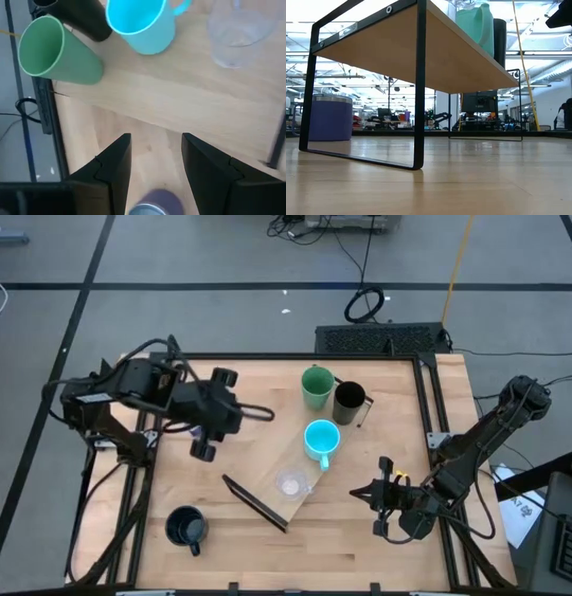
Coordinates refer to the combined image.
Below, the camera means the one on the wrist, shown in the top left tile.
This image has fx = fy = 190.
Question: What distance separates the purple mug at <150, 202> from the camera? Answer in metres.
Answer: The camera's distance to the purple mug at <150, 202> comes out to 0.368 m.

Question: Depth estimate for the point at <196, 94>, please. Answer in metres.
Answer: The point at <196, 94> has a depth from the camera of 0.297 m.

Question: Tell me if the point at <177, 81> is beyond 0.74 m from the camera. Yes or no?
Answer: No.

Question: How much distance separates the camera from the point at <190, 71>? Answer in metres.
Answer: The photo places the point at <190, 71> at a depth of 0.306 m.

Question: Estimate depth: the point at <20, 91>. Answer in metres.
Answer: The point at <20, 91> has a depth from the camera of 1.895 m.

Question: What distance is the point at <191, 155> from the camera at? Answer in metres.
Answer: The point at <191, 155> lies at roughly 0.090 m from the camera.

